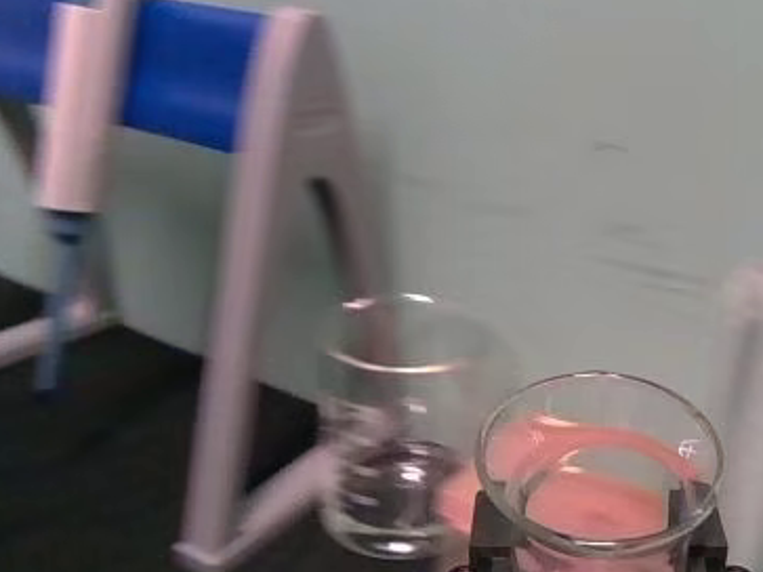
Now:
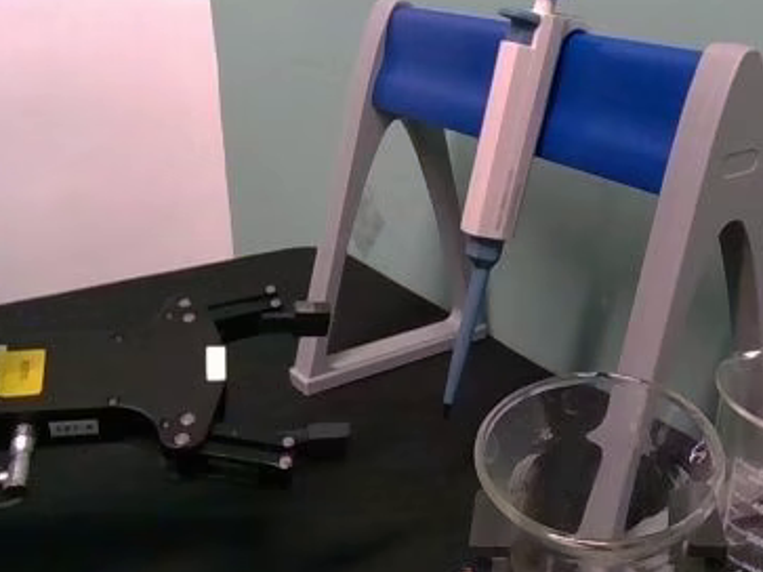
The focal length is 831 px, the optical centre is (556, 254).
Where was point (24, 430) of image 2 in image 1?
out of view
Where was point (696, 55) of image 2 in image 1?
[267, 18]
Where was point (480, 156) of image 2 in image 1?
[52, 125]
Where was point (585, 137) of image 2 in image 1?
[170, 103]
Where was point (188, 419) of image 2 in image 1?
out of view
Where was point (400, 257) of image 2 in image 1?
[9, 248]
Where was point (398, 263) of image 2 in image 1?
[6, 255]
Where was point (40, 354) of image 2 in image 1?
out of view
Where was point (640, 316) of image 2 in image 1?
[231, 274]
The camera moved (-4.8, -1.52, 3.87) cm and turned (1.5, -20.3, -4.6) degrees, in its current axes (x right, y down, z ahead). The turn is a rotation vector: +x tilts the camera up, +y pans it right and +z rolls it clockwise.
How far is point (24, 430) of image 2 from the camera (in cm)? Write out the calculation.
Same point in image 1: out of view, so can't triangulate
Depth by eye: about 32.9 cm
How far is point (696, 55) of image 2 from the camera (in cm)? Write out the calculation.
Same point in image 1: (267, 18)
Lens distortion: small
With the camera's turn undone = (267, 18) rotated by (-1.5, 20.3, 4.6) degrees = (590, 43)
Parallax in x = 590 - 696 = -106 px
Pixels from centre = 590 - 556 = 34 px
Depth = (focal length * move right - pixels from centre * move ahead) / parallax = (831 * (-4.8) - 34 * 3.87) / (-106) = (-3988.8 - 131.58) / (-106) = -4120.38 / (-106) = 38.9 cm
